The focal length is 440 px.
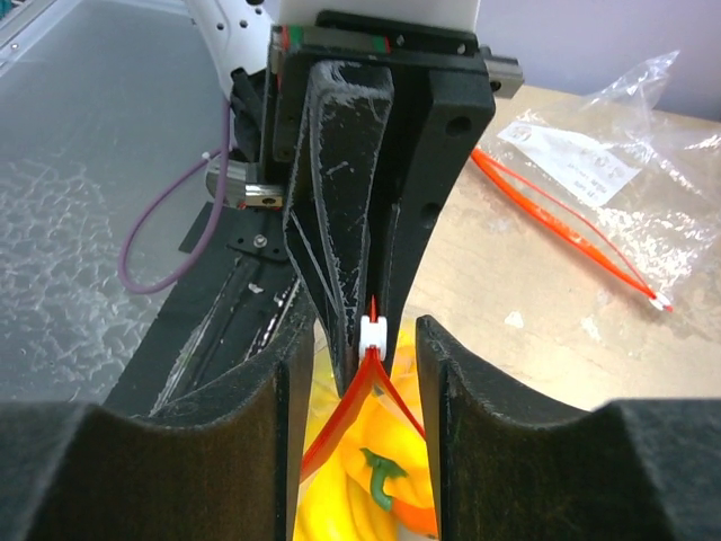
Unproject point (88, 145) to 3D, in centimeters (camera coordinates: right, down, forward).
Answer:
(-34.0, -15.9, 53.1)

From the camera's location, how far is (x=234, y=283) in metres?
0.438

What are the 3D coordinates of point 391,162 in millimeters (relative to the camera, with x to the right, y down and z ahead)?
(8, -37, 145)

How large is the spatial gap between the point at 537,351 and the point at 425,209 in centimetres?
29.9

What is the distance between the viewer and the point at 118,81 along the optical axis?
0.588m

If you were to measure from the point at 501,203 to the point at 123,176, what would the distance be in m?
0.431

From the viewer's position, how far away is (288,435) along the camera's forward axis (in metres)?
0.102

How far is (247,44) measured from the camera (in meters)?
0.351

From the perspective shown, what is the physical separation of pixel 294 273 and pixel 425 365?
33.3 centimetres

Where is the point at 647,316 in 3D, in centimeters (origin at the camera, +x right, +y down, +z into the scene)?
(26.4, 3.8, 41.5)

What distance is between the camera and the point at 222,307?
0.426 metres

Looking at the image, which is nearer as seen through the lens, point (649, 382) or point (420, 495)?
point (420, 495)

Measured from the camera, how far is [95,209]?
1.589 feet

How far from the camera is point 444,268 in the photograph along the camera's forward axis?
1.461 feet

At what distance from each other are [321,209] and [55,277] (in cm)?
42.7

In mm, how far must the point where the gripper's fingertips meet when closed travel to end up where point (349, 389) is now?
26

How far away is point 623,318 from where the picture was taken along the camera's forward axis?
414 mm

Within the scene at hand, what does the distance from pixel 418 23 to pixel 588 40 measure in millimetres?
538

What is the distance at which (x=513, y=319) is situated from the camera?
0.417 m

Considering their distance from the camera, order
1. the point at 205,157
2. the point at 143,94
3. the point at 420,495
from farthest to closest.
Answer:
the point at 143,94 > the point at 205,157 > the point at 420,495

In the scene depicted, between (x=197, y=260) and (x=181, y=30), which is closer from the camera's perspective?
(x=197, y=260)

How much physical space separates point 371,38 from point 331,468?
233mm

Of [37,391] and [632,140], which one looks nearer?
[37,391]

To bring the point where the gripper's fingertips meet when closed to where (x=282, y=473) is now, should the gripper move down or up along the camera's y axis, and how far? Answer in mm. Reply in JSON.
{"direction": "down", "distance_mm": 27}

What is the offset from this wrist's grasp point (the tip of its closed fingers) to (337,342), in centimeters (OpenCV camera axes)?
(-1.1, 1.0, 2.4)

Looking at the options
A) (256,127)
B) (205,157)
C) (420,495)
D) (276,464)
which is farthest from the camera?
(205,157)

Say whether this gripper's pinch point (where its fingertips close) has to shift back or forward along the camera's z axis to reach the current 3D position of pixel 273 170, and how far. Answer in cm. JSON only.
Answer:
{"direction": "forward", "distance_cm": 3.0}
